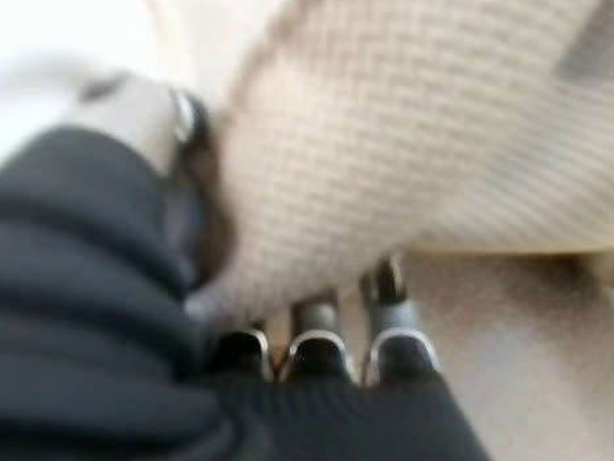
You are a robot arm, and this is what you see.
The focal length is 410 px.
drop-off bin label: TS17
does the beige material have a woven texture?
yes, you can see a weave pattern across it.

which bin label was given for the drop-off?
bin TS17

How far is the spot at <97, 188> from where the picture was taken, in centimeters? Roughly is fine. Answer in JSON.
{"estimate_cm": 7}

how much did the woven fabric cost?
there's no way to tell its price from the photo.

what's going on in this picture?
a black and silver robotic hand is up close against some beige woven material, with a blurry pale surface behind it.

